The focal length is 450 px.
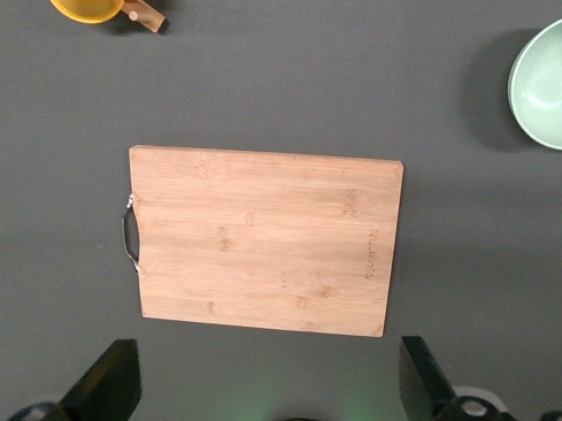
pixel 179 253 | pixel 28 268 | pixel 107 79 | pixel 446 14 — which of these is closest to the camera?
pixel 446 14

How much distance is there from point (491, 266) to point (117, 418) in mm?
526

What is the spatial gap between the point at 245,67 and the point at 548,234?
420 millimetres

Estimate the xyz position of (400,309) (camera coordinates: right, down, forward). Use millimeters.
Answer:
(160, 132, 590)

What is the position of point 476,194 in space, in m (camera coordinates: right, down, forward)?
(0.237, -0.019, 0.529)

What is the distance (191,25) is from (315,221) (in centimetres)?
26.9

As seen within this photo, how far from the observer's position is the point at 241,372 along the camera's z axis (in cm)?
64.9

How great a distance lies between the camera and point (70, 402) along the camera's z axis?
0.119 metres

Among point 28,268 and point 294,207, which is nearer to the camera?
point 294,207

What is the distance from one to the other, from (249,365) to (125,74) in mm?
423

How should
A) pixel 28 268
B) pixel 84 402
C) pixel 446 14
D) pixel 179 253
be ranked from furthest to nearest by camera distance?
pixel 28 268, pixel 179 253, pixel 446 14, pixel 84 402

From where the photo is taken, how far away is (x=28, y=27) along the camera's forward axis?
1.720 feet

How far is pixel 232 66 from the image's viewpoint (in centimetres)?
51.3

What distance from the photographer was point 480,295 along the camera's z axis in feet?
1.873

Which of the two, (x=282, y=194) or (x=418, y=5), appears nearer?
(x=418, y=5)

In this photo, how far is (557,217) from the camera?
52.7 centimetres

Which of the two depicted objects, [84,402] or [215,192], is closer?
[84,402]

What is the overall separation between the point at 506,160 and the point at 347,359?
337 mm

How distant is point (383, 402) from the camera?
642 mm

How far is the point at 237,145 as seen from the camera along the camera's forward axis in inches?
21.35

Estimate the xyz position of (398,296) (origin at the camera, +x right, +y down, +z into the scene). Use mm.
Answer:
(155, 113, 584)

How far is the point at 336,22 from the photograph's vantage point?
48.4 centimetres

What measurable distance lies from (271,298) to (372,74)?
0.308 meters
